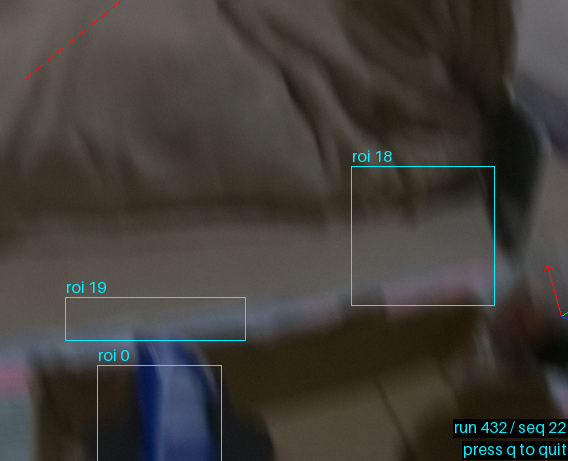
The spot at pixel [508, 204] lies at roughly 554 mm from the camera.
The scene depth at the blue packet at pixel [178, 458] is 77 mm.
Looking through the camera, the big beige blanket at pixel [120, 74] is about 333 mm away.
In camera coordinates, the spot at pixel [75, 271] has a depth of 328 mm.
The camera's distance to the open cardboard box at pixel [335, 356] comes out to 231 mm.
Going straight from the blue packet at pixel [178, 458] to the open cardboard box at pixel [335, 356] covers 163 mm.
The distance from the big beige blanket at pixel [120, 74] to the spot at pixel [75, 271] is 168 mm.
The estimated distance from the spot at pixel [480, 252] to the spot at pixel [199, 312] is 364 mm.
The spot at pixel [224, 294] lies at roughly 350 mm from the camera.
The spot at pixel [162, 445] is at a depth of 77 mm.
